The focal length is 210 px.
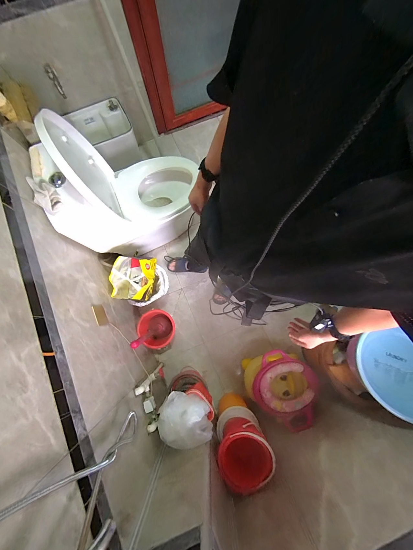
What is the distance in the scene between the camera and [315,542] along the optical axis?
2.014 ft

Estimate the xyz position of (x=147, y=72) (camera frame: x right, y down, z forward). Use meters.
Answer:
(-0.358, -1.233, 1.258)

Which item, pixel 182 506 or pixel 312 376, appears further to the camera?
pixel 312 376

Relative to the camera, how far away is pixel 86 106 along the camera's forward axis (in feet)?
4.11

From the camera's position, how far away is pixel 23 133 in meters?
0.86

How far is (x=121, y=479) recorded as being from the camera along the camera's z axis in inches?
31.28

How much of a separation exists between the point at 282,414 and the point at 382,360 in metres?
0.54

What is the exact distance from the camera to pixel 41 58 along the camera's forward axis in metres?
1.06

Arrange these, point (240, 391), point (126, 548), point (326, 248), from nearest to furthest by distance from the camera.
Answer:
1. point (326, 248)
2. point (126, 548)
3. point (240, 391)

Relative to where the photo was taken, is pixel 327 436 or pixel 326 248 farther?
pixel 327 436

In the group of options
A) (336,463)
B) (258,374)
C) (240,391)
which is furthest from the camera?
(240,391)

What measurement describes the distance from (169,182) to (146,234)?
385 millimetres

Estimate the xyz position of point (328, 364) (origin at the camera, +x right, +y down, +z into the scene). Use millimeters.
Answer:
(592, 438, 1005)

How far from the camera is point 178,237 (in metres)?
1.51

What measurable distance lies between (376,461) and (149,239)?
1397 mm

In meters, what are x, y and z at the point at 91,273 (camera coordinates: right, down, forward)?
(-0.608, -0.009, 1.095)

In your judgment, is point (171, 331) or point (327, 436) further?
point (171, 331)

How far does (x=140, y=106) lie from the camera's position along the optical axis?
138.8 centimetres

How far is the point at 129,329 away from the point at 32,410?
0.70 m

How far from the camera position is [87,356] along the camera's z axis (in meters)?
0.72

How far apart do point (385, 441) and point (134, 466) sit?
0.98 m

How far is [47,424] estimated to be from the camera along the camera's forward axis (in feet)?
1.57

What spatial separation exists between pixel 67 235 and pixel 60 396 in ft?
2.04
